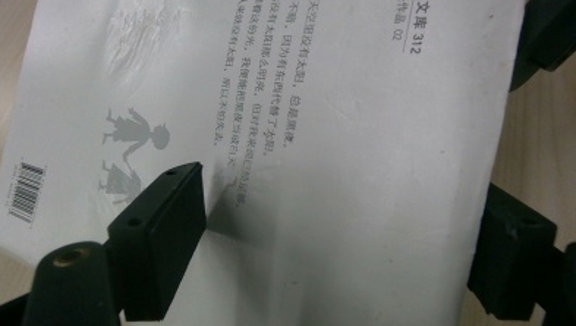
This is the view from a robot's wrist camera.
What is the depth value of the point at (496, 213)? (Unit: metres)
0.068 metres
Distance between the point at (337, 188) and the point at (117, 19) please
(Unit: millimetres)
114 millimetres
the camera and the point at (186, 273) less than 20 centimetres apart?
yes
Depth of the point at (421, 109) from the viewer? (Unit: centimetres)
7.3 centimetres
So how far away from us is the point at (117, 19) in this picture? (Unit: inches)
5.0 inches
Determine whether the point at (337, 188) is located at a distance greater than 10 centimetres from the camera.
no
